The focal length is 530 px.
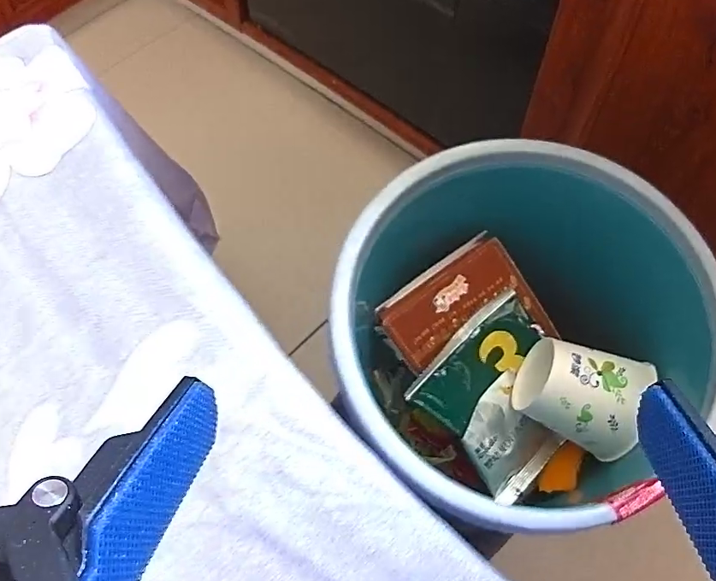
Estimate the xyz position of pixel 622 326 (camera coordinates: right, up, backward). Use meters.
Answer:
(0.200, -0.031, -0.365)

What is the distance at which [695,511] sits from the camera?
74 mm

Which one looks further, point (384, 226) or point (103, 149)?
point (384, 226)

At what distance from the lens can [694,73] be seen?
36.1 centimetres

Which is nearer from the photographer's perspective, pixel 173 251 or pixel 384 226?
pixel 173 251

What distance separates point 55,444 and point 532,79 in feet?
1.779

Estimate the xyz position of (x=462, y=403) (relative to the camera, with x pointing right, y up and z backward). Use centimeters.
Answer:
(6.6, -7.4, -33.2)

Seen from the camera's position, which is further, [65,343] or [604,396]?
[604,396]

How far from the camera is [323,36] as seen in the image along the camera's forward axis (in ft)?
2.480

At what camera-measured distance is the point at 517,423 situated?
34.2 centimetres

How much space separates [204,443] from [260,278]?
66.5 cm

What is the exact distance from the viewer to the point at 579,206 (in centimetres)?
32.9

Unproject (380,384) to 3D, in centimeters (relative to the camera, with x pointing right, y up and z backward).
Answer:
(1.5, -6.7, -36.6)

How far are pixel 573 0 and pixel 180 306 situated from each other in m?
0.426

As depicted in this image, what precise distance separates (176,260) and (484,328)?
20.9 centimetres

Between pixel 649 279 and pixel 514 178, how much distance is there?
0.118 m

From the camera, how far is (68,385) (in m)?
0.192

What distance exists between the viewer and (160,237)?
224mm

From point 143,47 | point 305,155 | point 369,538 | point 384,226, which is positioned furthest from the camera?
point 143,47

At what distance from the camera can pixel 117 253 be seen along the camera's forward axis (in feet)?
0.725

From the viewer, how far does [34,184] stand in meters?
0.242

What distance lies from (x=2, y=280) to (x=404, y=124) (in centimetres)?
64.8

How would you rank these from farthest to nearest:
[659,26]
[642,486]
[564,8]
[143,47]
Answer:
1. [143,47]
2. [564,8]
3. [659,26]
4. [642,486]
